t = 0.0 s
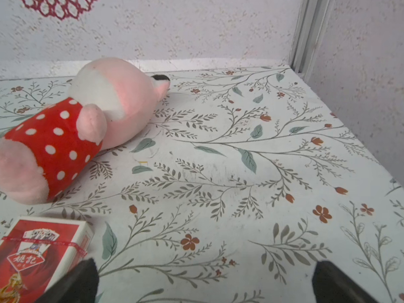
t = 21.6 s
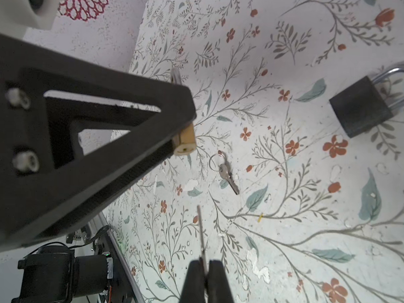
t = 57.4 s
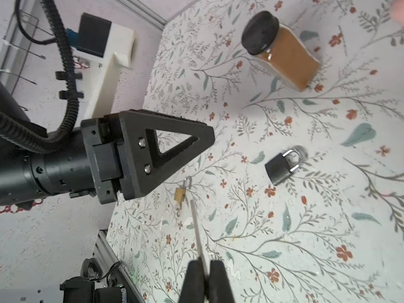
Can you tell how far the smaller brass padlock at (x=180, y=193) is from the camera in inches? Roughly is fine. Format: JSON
{"result_in": 18}
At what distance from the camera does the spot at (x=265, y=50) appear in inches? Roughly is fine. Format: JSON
{"result_in": 10}
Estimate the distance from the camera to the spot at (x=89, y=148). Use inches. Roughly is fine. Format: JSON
{"result_in": 7}
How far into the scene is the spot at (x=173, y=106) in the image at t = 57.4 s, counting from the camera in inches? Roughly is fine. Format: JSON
{"result_in": 23}
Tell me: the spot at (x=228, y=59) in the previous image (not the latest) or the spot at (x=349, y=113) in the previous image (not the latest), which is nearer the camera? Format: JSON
{"result": "spot at (x=349, y=113) in the previous image (not the latest)"}
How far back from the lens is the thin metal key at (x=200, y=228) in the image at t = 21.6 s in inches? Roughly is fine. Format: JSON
{"result_in": 10}
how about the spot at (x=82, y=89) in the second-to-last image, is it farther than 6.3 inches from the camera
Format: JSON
{"result": false}
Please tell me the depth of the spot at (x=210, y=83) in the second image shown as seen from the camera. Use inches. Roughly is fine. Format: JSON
{"result_in": 12}
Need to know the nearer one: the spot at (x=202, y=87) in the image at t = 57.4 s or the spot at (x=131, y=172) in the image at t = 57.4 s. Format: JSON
{"result": "spot at (x=131, y=172) in the image at t = 57.4 s"}
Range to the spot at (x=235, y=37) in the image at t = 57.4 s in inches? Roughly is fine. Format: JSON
{"result_in": 18}
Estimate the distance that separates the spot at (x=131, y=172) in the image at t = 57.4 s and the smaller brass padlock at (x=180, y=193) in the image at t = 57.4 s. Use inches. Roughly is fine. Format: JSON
{"result_in": 11}
